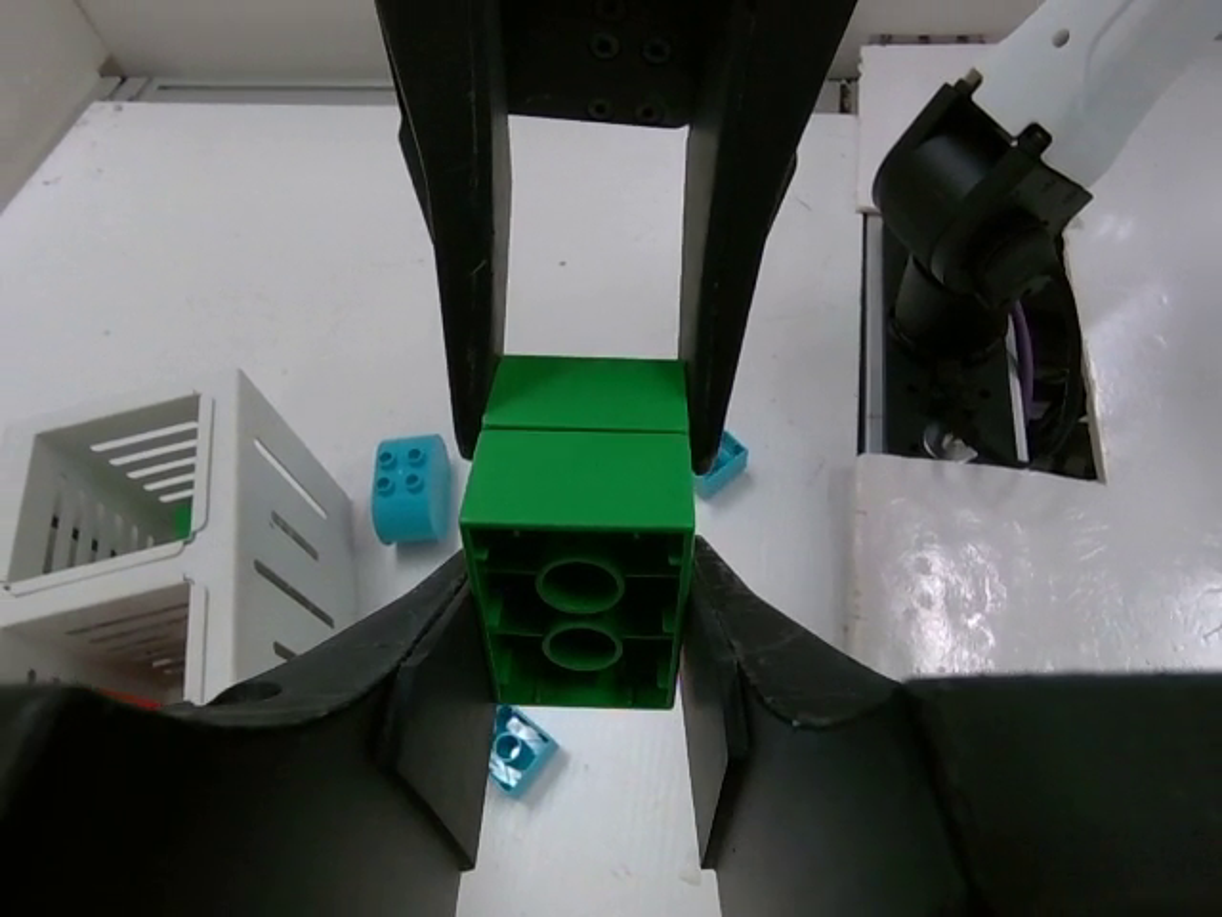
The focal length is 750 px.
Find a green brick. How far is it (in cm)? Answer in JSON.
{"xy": [579, 520], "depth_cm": 10.3}
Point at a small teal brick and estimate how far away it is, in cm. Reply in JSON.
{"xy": [409, 501], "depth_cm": 39.9}
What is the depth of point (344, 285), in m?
0.536
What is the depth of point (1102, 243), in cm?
48.0
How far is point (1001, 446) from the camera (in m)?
0.414
